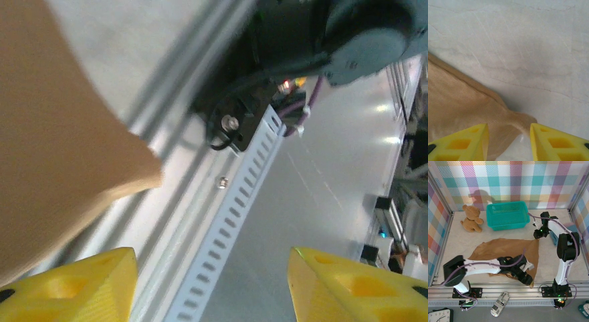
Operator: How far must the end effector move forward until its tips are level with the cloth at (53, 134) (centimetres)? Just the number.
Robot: 6.6
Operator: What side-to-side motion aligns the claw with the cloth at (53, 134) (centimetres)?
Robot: left by 8.5
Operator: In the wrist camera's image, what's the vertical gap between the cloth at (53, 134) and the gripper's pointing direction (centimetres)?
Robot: up by 2.4
